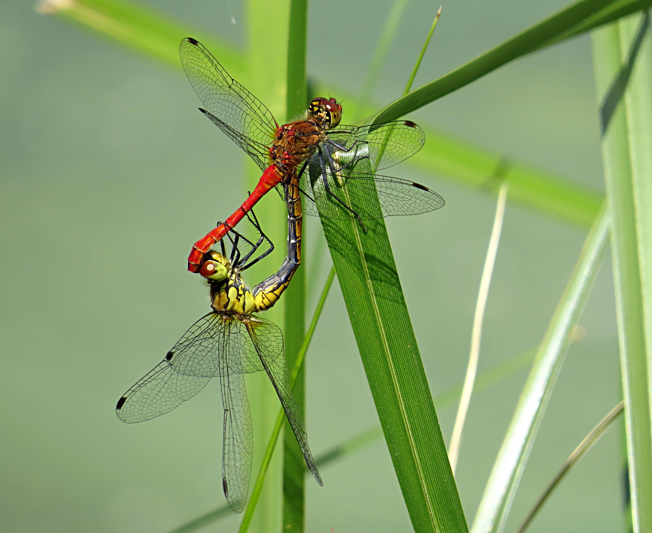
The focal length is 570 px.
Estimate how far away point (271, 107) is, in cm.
9.0
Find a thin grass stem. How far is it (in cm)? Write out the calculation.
Location: (478, 328)
Opposite edges: (452, 471), (505, 182)
Size in pixels = √((505 − 452)² + (471 − 182)²) = 294 px
Actual size ≈ 5.2 cm
Distance from the camera = focal length × actual size / size in pixels = 570 × 5.2 / 294 = 10.1 cm
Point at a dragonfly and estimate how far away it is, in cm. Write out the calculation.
Location: (231, 352)
Opposite edges: (231, 506), (286, 185)
Size in pixels = √((286 − 231)² + (506 − 185)²) = 326 px
Actual size ≈ 5.2 cm
Distance from the camera = focal length × actual size / size in pixels = 570 × 5.2 / 326 = 9.1 cm
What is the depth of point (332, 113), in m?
0.085
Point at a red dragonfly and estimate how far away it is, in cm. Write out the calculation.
Location: (306, 152)
Opposite edges: (181, 62), (441, 205)
Size in pixels = √((441 − 181)² + (205 − 62)²) = 297 px
Actual size ≈ 4.3 cm
Distance from the camera = focal length × actual size / size in pixels = 570 × 4.3 / 297 = 8.3 cm
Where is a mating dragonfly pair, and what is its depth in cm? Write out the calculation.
Location: (234, 305)
Opposite edges: (227, 500), (325, 99)
Size in pixels = √((325 − 227)² + (500 − 99)²) = 413 px
Actual size ≈ 6.2 cm
Distance from the camera = focal length × actual size / size in pixels = 570 × 6.2 / 413 = 8.6 cm
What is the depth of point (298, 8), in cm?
7.1
